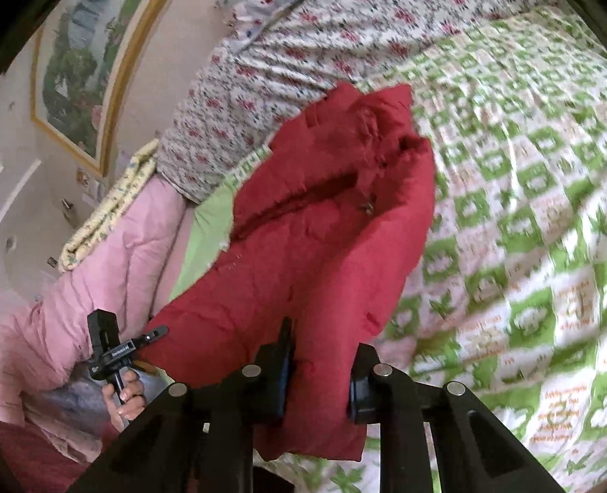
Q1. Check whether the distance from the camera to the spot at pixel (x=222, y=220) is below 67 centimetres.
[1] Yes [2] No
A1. [2] No

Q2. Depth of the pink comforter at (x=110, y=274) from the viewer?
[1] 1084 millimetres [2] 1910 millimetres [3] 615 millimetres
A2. [3] 615 millimetres

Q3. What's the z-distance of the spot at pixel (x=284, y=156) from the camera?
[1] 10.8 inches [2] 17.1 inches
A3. [2] 17.1 inches

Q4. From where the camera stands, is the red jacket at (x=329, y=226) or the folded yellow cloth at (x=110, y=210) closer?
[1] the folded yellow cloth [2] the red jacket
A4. [2] the red jacket

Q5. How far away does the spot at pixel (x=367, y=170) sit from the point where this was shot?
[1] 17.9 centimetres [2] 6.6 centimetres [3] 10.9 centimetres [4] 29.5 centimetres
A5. [4] 29.5 centimetres

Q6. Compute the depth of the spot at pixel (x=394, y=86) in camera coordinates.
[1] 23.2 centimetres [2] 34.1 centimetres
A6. [2] 34.1 centimetres

